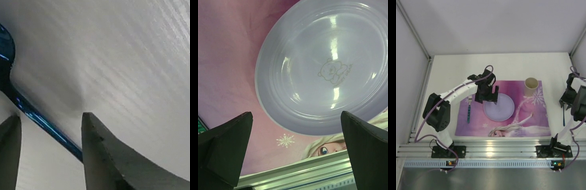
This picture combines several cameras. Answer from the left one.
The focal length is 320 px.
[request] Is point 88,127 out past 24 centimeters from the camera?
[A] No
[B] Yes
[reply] [A]
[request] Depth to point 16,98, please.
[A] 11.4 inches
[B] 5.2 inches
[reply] [B]
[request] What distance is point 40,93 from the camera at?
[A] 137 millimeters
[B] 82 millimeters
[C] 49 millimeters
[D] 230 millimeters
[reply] [A]
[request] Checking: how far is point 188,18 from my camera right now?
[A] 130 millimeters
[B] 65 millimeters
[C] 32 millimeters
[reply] [A]
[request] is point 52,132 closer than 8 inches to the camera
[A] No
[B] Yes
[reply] [B]
